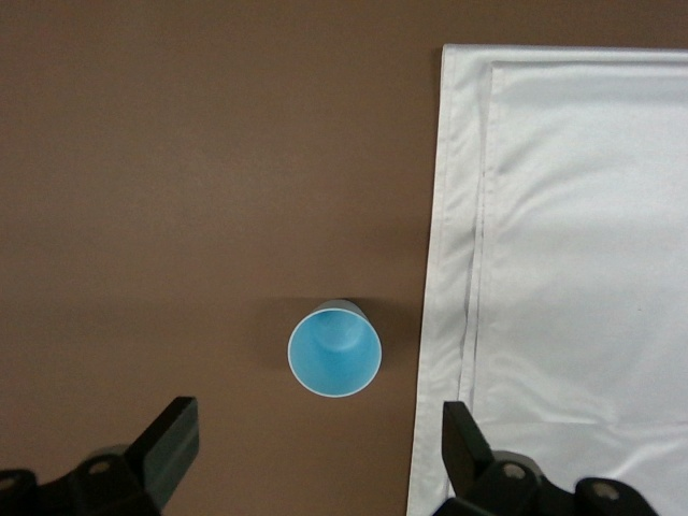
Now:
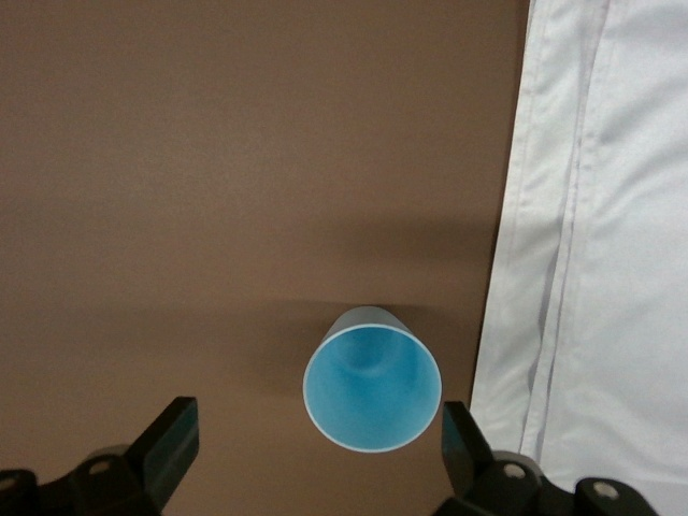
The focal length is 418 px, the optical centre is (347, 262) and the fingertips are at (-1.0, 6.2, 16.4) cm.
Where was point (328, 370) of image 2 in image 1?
[307, 346]
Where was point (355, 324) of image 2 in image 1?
[325, 308]
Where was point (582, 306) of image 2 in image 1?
[494, 293]
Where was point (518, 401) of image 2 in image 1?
[453, 365]
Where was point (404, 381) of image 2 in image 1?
[365, 356]
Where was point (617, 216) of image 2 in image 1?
[515, 226]
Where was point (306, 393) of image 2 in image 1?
[292, 365]
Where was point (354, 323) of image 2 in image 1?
[324, 307]
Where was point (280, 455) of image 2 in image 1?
[277, 416]
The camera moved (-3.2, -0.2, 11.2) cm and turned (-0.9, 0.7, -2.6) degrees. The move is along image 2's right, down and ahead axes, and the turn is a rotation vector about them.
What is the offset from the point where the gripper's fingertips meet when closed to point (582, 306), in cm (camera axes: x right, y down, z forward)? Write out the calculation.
In image 1: (494, 293)
Lens distortion: small
Without the rotation = (494, 293) rotated by (0.9, -0.7, 2.6) degrees = (487, 293)
Shift in x = 487 - 582 = -95 px
Pixels from centre = 487 - 347 = 140 px
Depth = (focal length × move right - pixels from centre × move ahead) / shift = (418 × (-3.2) - 140 × 11.2) / (-95) = (-1337.6 - 1568) / (-95) = -2905.6 / (-95) = 30.6 cm
Right of the camera ≈ 17.4 cm
Down from the camera ≈ 3.3 cm
From the fingertips = (right, down, depth) - fingertips = (17.4, 3.3, 30.6) - (-1.0, 6.2, 16.4) = (18.4, -2.9, 14.2) cm
Between the fingers? no
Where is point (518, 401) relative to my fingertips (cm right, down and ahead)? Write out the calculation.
In image 1: (453, 365)
Lens distortion: small
Without the rotation = (453, 365) rotated by (0.9, -0.7, 2.6) degrees = (443, 362)
Shift in x = 443 - 518 = -75 px
Pixels from centre = 443 - 347 = 96 px
Depth = (focal length × move right - pixels from centre × move ahead) / shift = (418 × (-3.2) - 96 × 11.2) / (-75) = (-1337.6 - 1075.2) / (-75) = -2412.8 / (-75) = 32.2 cm
Right of the camera ≈ 13.4 cm
Down from the camera ≈ 10.8 cm
From the fingertips = (right, down, depth) - fingertips = (13.4, 10.8, 32.2) - (-1.0, 6.2, 16.4) = (14.4, 4.6, 15.8) cm
Between the fingers? no
